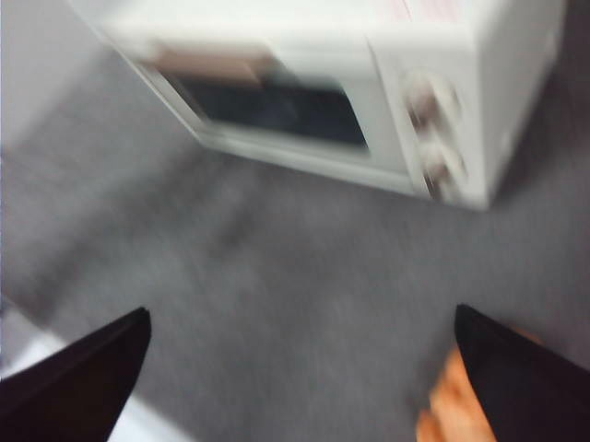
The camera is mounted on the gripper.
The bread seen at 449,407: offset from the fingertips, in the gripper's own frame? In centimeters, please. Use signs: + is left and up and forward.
(-10, -15, 11)
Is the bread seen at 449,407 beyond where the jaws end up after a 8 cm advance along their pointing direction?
Yep.
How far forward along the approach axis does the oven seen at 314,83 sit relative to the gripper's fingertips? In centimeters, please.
23
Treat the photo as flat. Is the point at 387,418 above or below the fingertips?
Below.
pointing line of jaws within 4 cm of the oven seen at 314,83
Nope.
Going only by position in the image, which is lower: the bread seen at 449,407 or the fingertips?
The bread seen at 449,407.
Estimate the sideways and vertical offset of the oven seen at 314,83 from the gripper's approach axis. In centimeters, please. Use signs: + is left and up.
(-1, 5)
